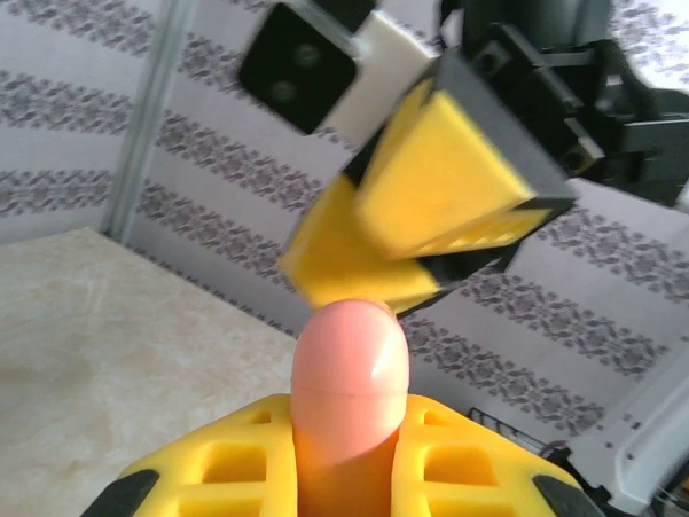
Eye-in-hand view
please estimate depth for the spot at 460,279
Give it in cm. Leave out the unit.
17.9

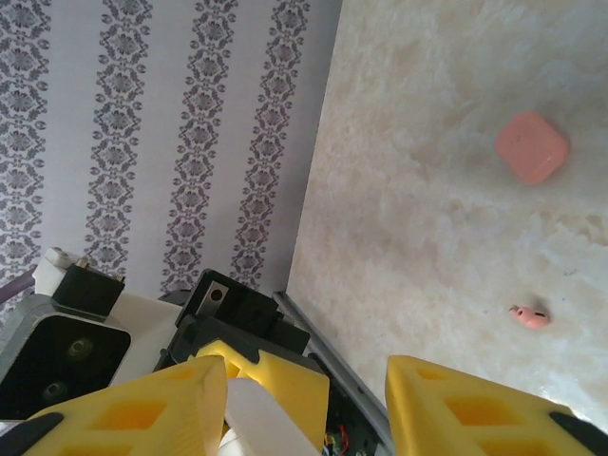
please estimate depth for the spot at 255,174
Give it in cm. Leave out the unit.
74.4

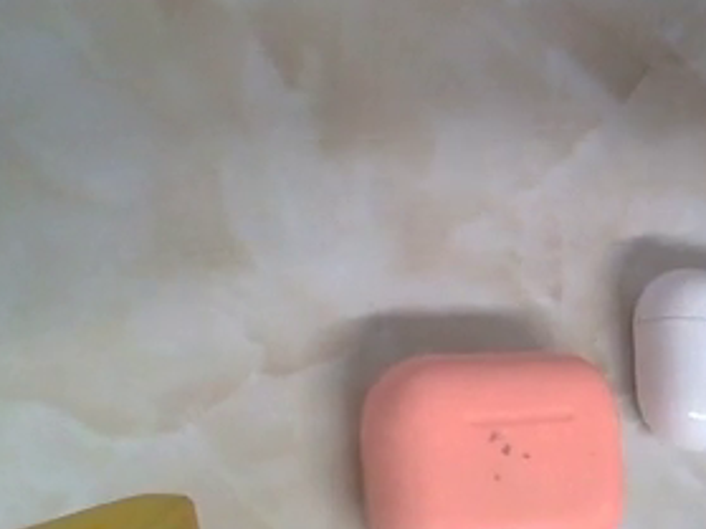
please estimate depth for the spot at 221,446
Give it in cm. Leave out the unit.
20.4

